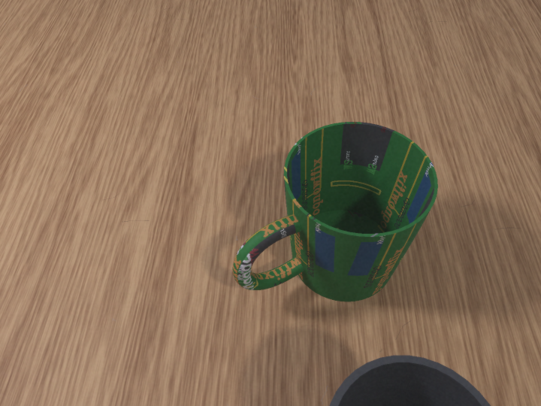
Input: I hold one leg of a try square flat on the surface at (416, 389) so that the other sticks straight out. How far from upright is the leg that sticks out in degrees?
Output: 82 degrees.
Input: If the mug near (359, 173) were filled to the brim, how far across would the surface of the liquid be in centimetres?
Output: 7.7 cm.
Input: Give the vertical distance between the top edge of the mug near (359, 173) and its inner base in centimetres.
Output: 7.4 cm.
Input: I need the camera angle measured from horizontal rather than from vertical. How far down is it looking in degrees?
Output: 52 degrees.
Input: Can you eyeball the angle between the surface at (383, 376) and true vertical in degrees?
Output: 8 degrees.
